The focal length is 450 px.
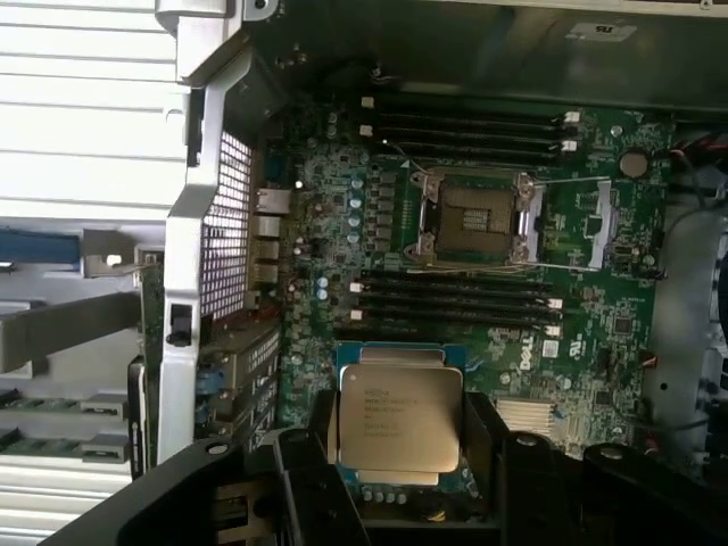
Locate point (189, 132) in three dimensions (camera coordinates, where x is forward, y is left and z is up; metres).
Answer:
(0.215, 0.084, 0.070)

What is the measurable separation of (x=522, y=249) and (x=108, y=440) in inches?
14.62

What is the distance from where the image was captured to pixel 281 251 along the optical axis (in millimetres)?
351

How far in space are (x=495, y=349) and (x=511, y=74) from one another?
20.1cm

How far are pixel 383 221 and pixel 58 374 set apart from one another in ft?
1.01

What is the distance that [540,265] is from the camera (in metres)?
0.35

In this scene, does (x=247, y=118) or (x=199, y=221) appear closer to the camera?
(x=199, y=221)

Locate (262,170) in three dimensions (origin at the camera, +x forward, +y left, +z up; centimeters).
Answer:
(33.5, 7.5, 8.1)

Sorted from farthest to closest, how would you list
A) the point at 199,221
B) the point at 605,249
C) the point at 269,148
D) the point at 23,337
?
the point at 269,148 > the point at 605,249 > the point at 23,337 > the point at 199,221

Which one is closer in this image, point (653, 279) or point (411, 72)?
point (411, 72)

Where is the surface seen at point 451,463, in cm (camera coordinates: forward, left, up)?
(13.8, -2.7, -5.7)

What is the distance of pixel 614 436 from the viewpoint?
0.35 meters

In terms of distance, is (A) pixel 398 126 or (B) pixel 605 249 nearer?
(B) pixel 605 249

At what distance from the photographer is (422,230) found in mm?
346

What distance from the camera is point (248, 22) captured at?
197mm

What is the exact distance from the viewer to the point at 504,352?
354 mm

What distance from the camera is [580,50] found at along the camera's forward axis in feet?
0.79

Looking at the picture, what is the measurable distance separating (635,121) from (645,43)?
5.23 inches

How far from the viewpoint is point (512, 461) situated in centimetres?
9.2

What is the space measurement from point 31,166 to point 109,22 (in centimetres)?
13.9

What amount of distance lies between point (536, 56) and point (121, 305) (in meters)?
0.35

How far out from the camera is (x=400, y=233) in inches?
13.78

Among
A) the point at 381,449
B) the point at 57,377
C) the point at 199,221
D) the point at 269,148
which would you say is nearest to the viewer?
the point at 381,449
